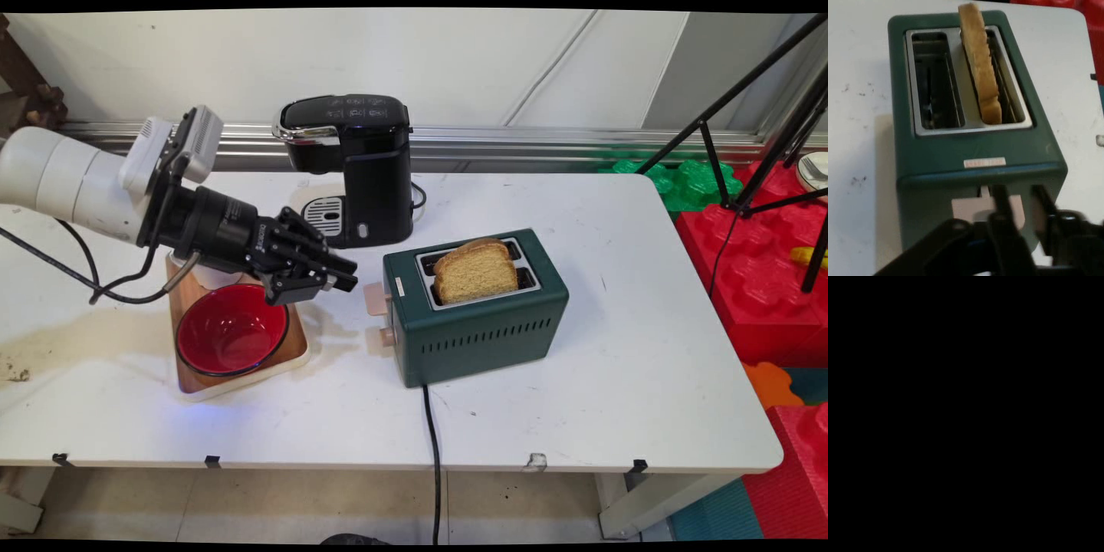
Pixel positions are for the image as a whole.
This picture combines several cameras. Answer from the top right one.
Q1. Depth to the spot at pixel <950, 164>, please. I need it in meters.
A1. 0.272 m.

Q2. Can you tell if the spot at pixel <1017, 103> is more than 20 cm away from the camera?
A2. Yes.

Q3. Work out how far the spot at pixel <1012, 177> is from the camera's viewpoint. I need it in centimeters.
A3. 27.5 cm.

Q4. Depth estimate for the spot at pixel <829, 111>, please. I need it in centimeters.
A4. 52.7 cm.

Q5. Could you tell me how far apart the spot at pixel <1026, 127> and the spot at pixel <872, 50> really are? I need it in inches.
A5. 15.8 in.

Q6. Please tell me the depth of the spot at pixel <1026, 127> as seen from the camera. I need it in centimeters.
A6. 29.9 cm.

